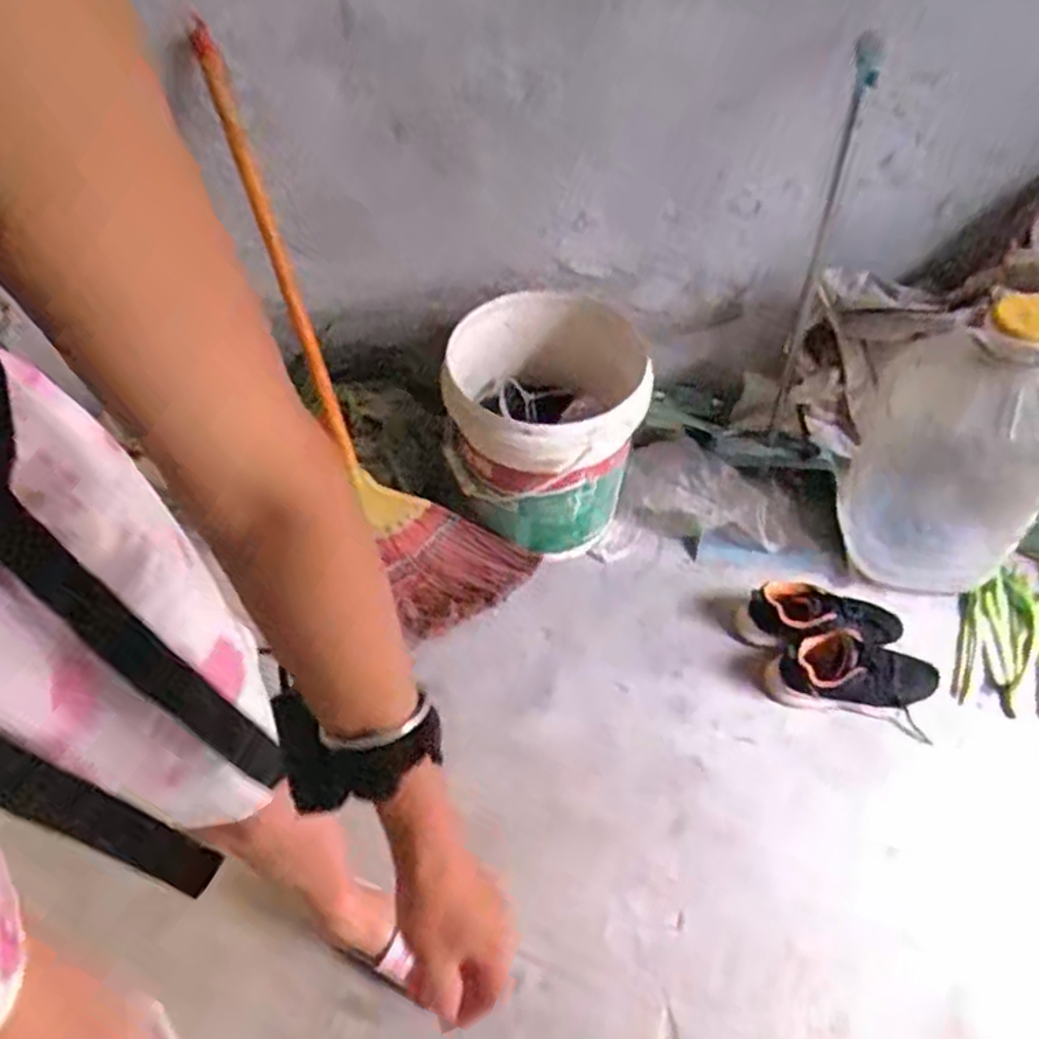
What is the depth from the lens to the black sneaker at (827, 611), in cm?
127.9
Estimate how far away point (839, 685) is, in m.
1.166
